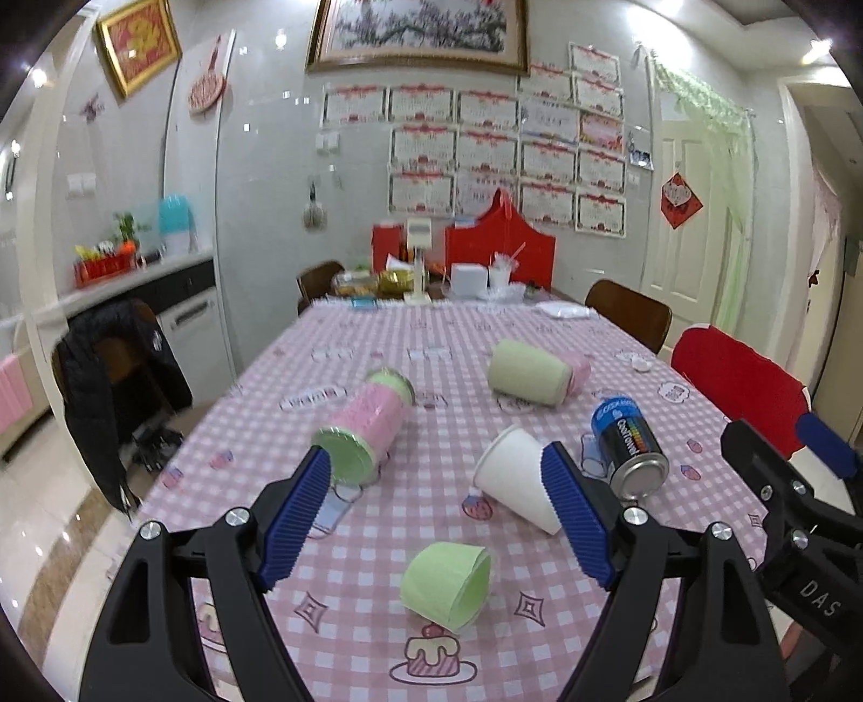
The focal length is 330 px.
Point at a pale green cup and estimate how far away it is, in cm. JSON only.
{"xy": [529, 378], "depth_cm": 42.3}
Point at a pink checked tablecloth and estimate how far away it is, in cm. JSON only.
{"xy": [378, 638], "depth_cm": 16.3}
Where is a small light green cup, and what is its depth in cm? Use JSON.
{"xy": [448, 586], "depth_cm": 15.8}
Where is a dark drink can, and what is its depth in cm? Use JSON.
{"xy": [629, 449], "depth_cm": 26.7}
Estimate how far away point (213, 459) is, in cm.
30.2
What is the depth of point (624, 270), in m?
1.376
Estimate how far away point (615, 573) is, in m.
0.058
